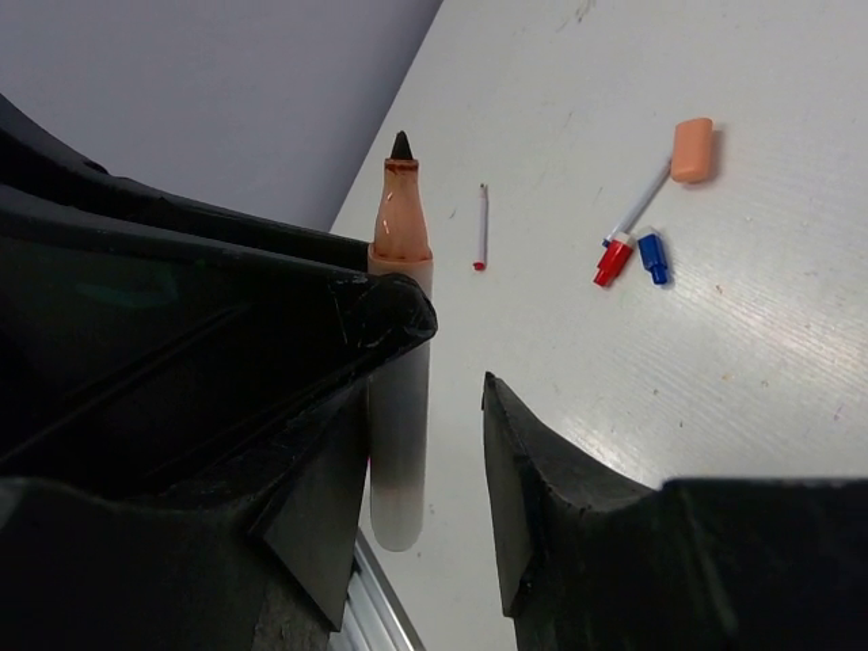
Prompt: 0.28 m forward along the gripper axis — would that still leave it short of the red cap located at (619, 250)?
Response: Nope.

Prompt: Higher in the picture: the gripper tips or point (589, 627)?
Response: The gripper tips.

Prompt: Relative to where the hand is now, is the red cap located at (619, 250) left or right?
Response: right

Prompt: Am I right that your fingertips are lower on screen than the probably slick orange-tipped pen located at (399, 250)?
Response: Yep.

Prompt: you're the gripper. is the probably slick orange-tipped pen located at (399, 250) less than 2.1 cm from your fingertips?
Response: Nope.

